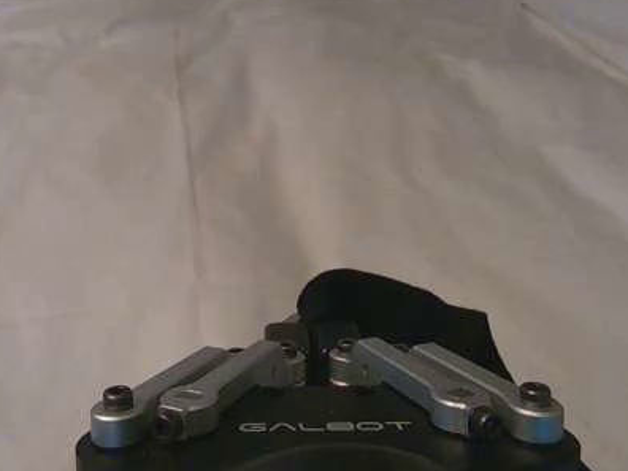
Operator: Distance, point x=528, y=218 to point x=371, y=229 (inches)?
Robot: 5.6 inches
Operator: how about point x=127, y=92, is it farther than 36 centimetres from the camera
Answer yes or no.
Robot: yes
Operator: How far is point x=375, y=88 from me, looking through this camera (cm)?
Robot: 75.3 centimetres
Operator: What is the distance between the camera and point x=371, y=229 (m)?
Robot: 0.528 metres
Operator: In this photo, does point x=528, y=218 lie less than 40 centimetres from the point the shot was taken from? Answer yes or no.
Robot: no
